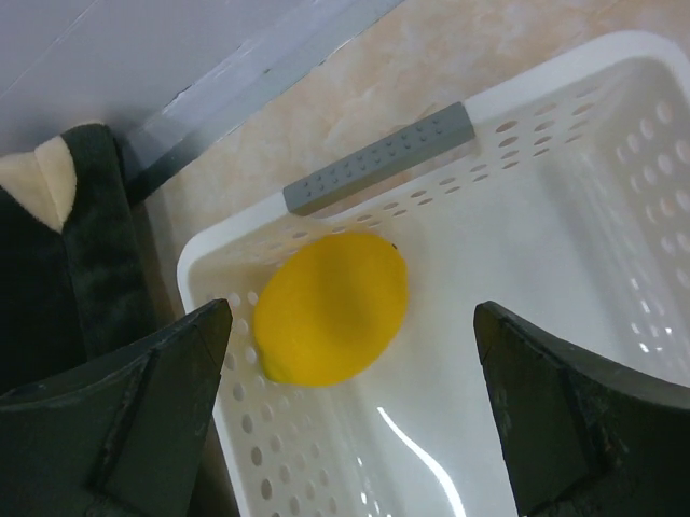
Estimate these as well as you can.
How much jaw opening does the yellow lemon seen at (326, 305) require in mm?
~77 millimetres.
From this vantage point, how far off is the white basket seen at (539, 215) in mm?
~214 millimetres.
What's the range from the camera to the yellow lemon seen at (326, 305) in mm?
~201 millimetres.
